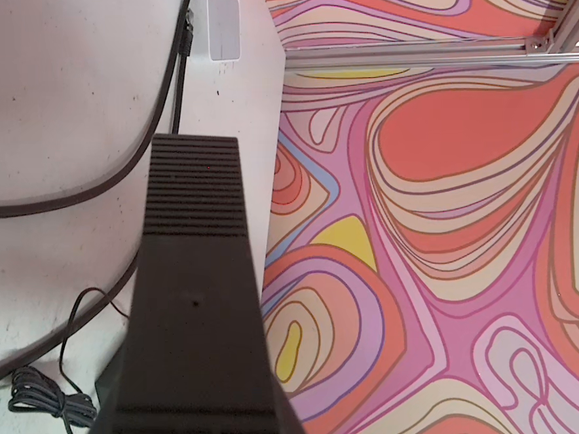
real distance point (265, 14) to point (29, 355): 594 millimeters
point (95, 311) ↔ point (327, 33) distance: 685 millimeters
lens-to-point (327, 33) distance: 825 millimeters
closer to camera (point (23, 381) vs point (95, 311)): point (23, 381)
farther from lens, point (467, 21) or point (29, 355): point (467, 21)
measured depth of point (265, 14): 682 millimeters
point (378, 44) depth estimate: 860 millimeters
